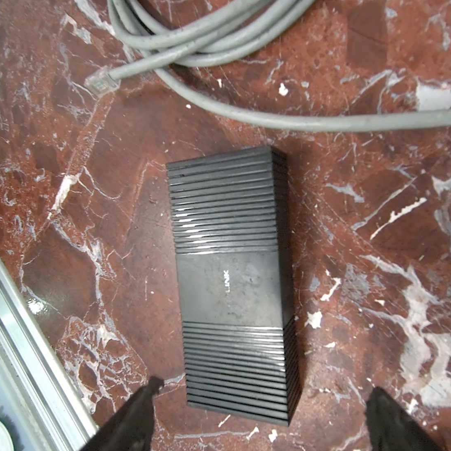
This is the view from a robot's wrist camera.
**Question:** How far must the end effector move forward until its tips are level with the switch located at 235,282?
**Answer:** 6.6 cm.

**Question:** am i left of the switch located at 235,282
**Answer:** No.

